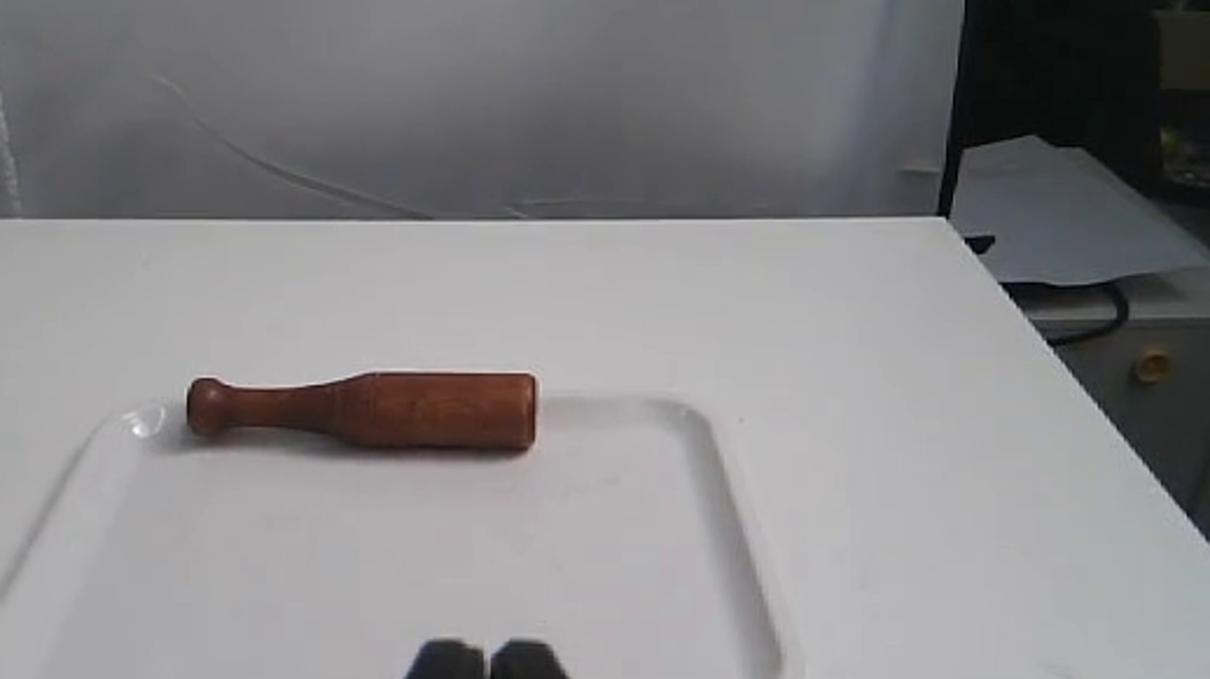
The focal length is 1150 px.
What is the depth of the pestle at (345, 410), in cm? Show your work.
Physical span ~ 15.0 cm
Edge pixels: (187, 407), (535, 414)
Span in pixels = sqrt((535 - 187)**2 + (414 - 407)**2) = 348 px
Depth = focal length * physical span / span in pixels = 1150 * 15.0 / 348 = 49.6 cm
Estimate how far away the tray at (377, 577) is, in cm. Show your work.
Physical span ~ 27.2 cm
Edge pixels: (15, 572), (765, 563)
Span in pixels = sqrt((765 - 15)**2 + (572 - 563)**2) = 750 px
Depth = focal length * physical span / span in pixels = 1150 * 27.2 / 750 = 41.7 cm
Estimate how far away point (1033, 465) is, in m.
0.484
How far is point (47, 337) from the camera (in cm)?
58.4
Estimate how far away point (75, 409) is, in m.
0.525
